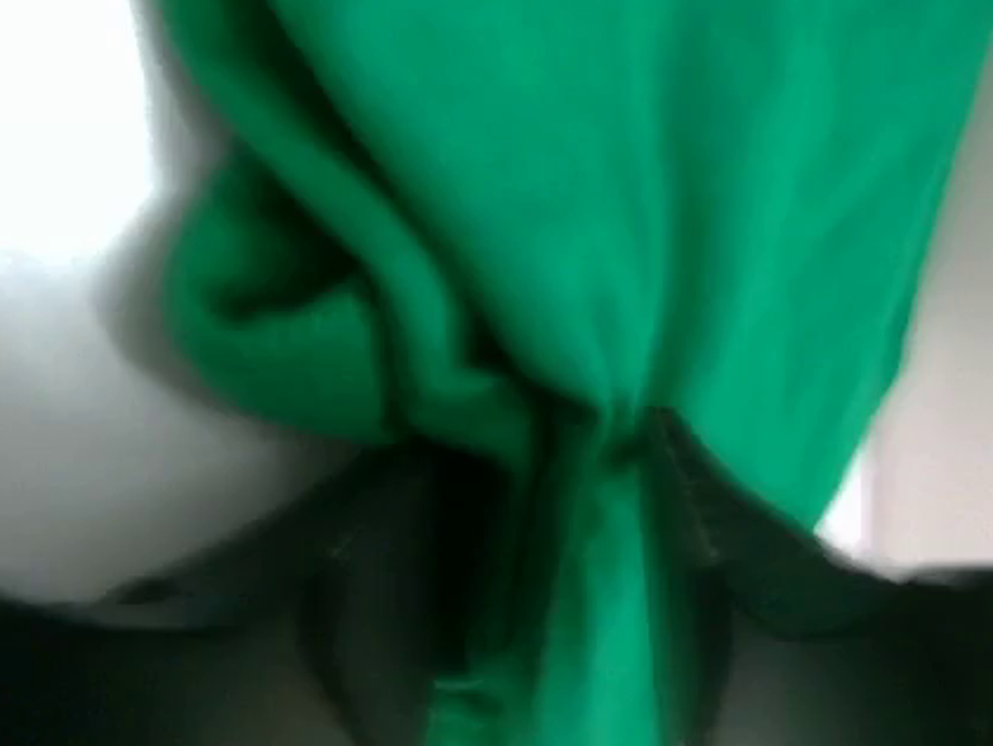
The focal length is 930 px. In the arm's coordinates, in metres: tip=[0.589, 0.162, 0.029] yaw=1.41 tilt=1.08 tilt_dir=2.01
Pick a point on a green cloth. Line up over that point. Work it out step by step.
Green cloth: at (597, 100)
Spot straight below the gripper: (545, 424)
Gap right in the picture ≈ 0.019 m
Gap up in the picture ≈ 0.049 m
Picture right, in the arm's axes = (cos(yaw), sin(yaw)) = (cos(1.41), sin(1.41)) = (0.160, 0.987)
Picture up, in the arm's axes = (-sin(yaw), cos(yaw)) = (-0.987, 0.160)
Move = gap right * picture right + gap up * picture up = 0.019 * (0.160, 0.987) + 0.049 * (-0.987, 0.160) = (-0.045, 0.027) m
New position = tip + move = (0.589, 0.162) + (-0.045, 0.027) = (0.544, 0.189) m
Length of the move = sqrt((-0.045)^2 + 0.027^2) = 0.052 m
Lined up already (within 0.02 m)? 0.052 >= 0.02, so no
